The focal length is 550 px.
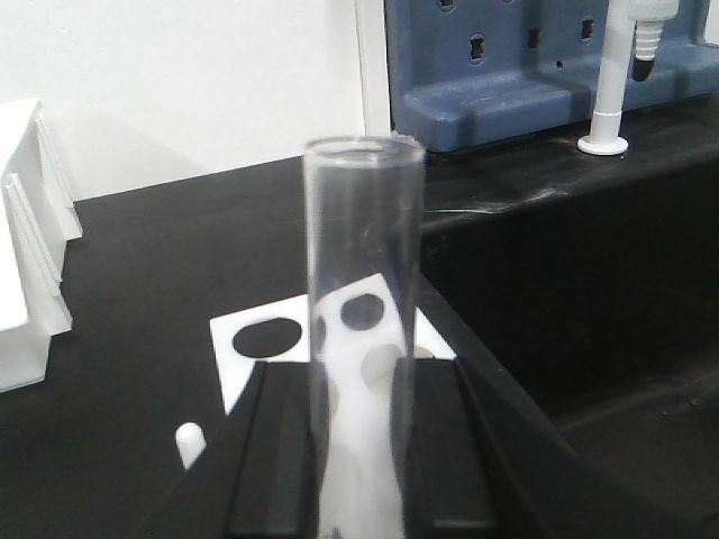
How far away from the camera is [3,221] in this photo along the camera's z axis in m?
0.285

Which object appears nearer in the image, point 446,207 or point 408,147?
point 408,147

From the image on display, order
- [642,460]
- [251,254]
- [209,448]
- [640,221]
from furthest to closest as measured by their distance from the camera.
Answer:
[642,460]
[640,221]
[251,254]
[209,448]

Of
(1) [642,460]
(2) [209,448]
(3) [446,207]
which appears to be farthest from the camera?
(1) [642,460]

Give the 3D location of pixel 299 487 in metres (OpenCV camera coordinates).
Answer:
(-0.009, 0.034, 0.081)

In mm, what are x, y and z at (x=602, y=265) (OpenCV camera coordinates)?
(226, 12, 521)

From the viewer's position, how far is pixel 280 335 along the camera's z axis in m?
0.341

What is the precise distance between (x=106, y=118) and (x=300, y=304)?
30.1 centimetres

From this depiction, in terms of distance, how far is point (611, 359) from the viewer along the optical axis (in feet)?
1.922

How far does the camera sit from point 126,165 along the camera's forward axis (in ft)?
1.808

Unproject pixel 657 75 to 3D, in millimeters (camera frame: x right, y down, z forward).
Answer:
(308, -183, 579)

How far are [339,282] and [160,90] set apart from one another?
505 mm

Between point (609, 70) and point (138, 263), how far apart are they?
0.434 m

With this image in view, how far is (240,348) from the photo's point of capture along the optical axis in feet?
1.096

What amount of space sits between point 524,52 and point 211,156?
0.355 m

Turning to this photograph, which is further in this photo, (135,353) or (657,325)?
(657,325)

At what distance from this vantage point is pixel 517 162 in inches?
20.78

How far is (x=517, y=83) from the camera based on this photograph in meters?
0.588

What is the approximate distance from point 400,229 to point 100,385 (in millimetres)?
288

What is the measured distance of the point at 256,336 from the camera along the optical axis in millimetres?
342

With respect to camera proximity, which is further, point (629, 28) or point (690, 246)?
point (690, 246)

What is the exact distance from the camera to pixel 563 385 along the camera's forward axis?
0.578 m

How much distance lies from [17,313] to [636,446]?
554 mm
